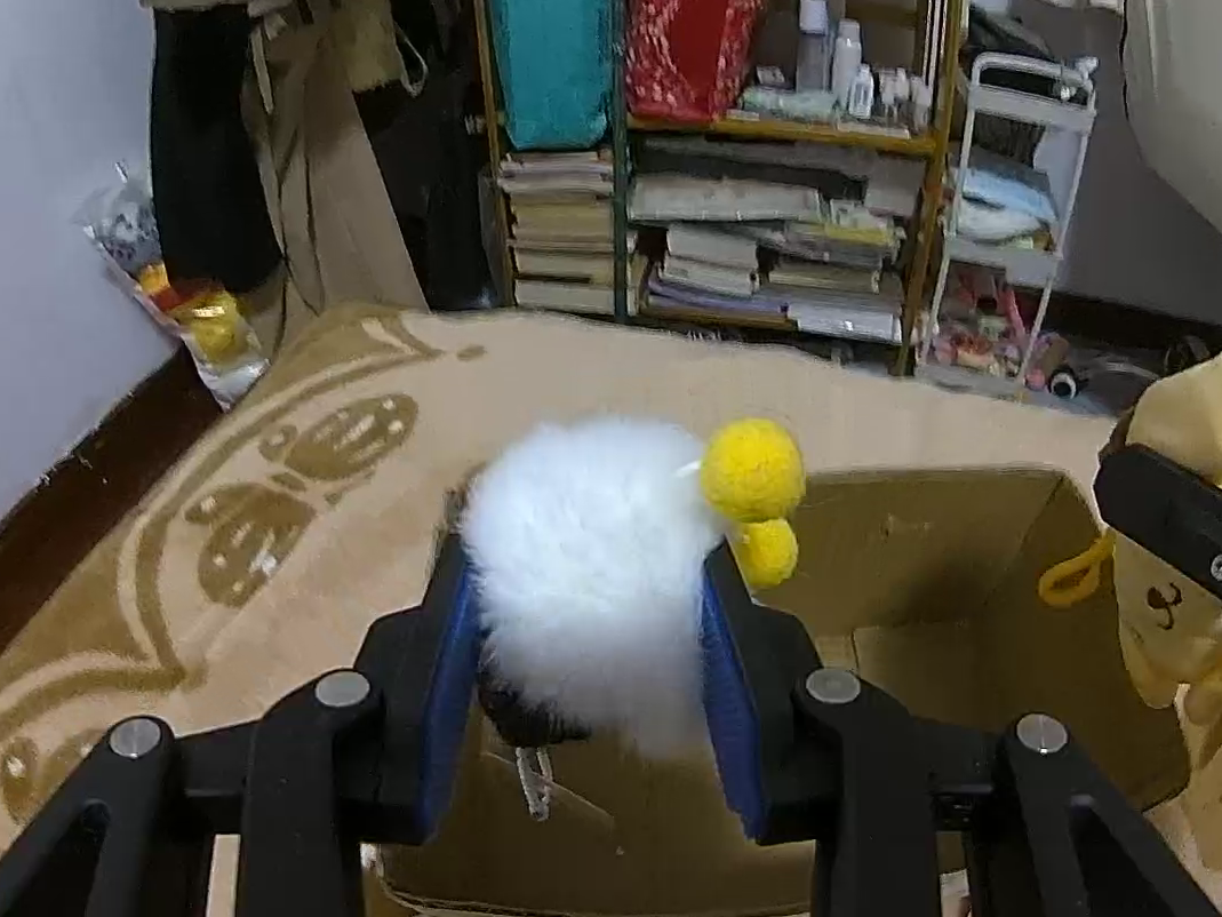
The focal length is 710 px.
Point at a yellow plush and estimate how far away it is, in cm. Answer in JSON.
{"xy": [751, 471], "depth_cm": 10.1}
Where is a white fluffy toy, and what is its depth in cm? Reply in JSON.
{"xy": [592, 527], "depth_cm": 10.1}
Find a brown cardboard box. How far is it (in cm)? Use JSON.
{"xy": [916, 579], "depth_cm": 27.6}
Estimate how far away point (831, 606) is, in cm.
28.8
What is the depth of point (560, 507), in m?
0.103
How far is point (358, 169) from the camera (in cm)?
101.5
